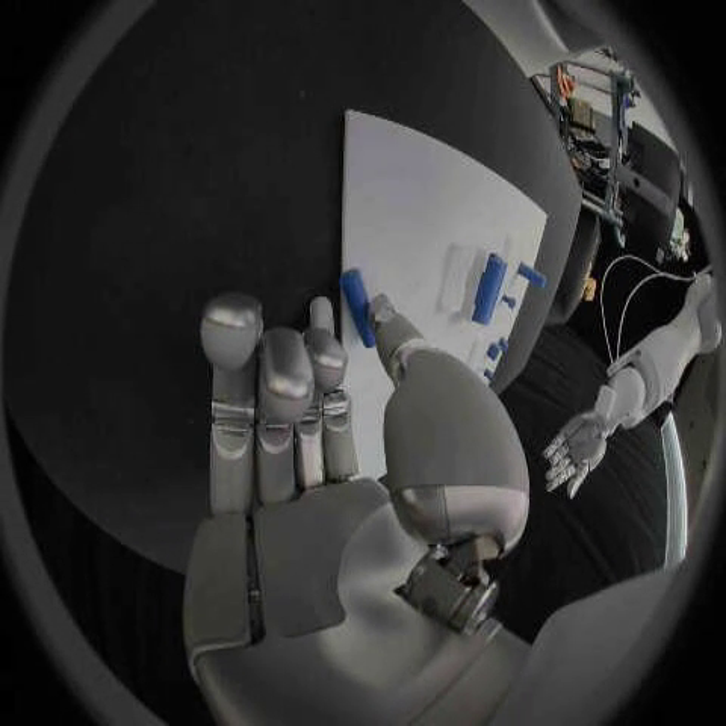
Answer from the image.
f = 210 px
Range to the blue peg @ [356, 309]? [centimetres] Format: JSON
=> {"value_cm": 13.4}
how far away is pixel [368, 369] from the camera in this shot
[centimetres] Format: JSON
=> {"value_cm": 18.6}
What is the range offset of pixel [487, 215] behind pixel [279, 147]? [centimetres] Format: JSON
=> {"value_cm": 8.3}
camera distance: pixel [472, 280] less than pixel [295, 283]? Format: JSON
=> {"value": false}
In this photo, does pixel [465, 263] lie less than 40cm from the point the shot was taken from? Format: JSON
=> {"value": true}
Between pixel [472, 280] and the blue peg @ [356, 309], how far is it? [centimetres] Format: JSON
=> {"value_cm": 15.1}
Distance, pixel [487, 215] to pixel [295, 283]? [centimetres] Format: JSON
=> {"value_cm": 19.5}
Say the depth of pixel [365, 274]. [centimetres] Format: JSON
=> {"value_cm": 13.7}
